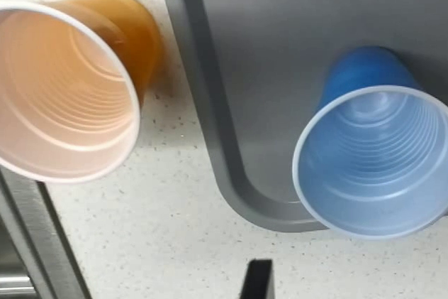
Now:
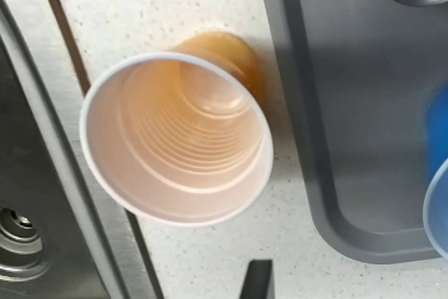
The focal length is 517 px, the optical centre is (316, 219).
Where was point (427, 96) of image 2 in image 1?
[326, 65]
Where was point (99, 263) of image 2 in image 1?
[9, 226]
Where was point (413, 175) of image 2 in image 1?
hidden
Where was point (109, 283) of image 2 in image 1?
[20, 246]
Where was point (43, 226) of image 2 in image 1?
out of view
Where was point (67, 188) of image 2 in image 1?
out of view
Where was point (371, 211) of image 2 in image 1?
[278, 180]
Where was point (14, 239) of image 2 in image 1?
out of view
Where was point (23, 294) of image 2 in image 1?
out of view
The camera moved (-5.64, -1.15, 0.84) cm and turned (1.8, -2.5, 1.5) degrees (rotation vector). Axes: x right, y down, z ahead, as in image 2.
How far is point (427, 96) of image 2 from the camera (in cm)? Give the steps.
Same point in image 1: (326, 65)
Lens distortion: small
With the camera's turn undone = (326, 65) rotated by (-1.8, 2.5, -1.5) degrees = (345, 82)
Parallax in x = 345 - 427 = -82 px
Pixels from centre = 345 - 316 = 29 px
Depth = (focal length * move right - pixels from centre * move ahead) / parallax = (517 * (-5.64) - 29 * 0.84) / (-82) = (-2915.88 - 24.36) / (-82) = -2940.24 / (-82) = 35.9 cm
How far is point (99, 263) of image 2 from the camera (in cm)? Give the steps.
Same point in image 1: (9, 226)
Lens distortion: small
With the camera's turn undone = (9, 226) rotated by (-1.8, 2.5, -1.5) degrees = (39, 249)
Parallax in x = 39 - 99 = -60 px
Pixels from centre = 39 - 316 = -277 px
Depth = (focal length * move right - pixels from centre * move ahead) / parallax = (517 * (-5.64) - (-277) * 0.84) / (-60) = (-2915.88 - (-232.68)) / (-60) = -2683.2 / (-60) = 44.7 cm
